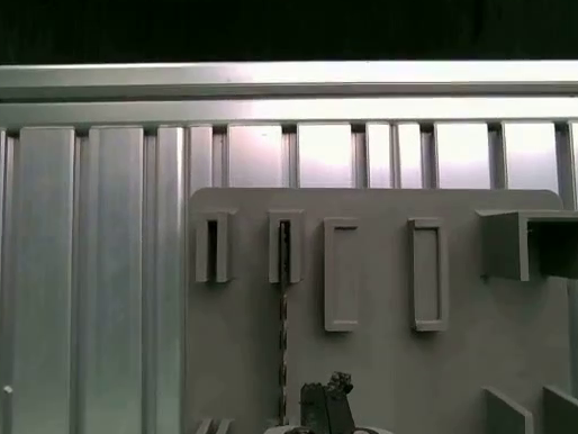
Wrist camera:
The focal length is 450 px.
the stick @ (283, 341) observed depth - 0.23m
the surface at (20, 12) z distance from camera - 1.02m
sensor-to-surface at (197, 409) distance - 0.24m
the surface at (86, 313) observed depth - 0.24m
